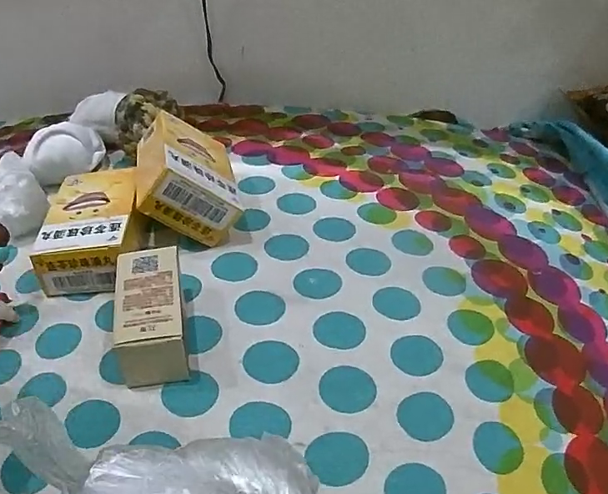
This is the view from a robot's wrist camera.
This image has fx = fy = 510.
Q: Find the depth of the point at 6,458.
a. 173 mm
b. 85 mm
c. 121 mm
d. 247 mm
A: a.
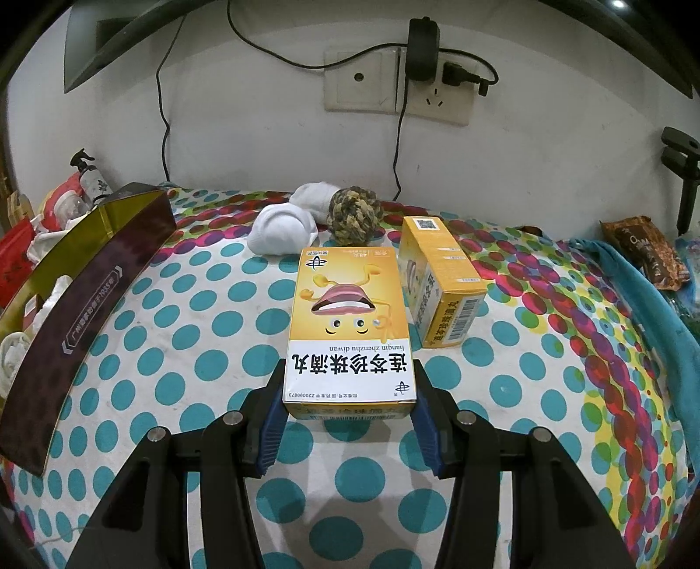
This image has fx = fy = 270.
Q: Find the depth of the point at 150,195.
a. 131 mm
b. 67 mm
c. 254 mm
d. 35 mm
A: c.
